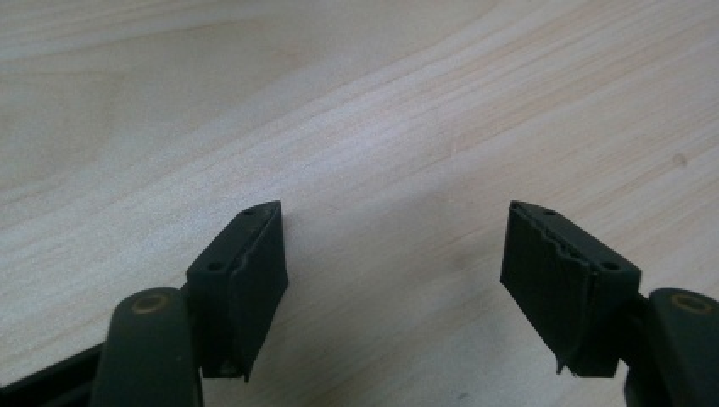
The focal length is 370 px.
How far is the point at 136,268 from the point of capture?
99 millimetres

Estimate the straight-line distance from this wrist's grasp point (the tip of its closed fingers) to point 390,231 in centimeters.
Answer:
0.1

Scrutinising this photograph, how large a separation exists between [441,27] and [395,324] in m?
0.104

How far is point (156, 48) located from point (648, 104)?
0.584ft

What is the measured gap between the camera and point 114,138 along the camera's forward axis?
0.343 feet

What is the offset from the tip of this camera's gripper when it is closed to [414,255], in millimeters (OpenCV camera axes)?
(7, 8, 1)

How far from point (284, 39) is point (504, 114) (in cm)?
8.0

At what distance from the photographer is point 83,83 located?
0.347ft

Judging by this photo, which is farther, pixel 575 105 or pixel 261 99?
pixel 575 105

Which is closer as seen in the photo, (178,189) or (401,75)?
(178,189)

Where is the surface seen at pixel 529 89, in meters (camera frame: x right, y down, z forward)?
(0.062, -0.042, 0.134)

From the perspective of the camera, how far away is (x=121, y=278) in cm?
9.8

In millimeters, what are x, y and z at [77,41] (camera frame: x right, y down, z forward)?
(-83, -48, 107)

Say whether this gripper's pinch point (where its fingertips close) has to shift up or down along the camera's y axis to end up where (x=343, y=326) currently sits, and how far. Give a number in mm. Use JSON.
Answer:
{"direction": "down", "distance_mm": 28}

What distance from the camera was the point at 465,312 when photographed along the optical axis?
114 millimetres

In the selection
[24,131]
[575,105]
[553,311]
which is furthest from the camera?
[575,105]

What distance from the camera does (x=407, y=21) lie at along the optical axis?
0.130 meters

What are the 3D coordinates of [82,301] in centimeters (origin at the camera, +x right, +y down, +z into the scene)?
(-7.3, 2.5, 9.5)

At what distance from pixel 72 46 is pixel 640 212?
7.64 inches

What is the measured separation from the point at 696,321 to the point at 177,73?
13.4cm

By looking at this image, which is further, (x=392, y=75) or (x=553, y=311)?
(x=392, y=75)

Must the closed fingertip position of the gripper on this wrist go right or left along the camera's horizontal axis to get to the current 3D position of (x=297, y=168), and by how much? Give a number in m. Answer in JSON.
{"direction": "left", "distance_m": 0.029}

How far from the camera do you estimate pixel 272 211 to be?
85 mm

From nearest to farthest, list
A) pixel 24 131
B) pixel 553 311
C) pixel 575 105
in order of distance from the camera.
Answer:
pixel 553 311, pixel 24 131, pixel 575 105

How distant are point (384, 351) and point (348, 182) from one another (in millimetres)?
52

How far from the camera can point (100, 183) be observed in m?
0.101

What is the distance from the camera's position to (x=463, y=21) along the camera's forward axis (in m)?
0.134
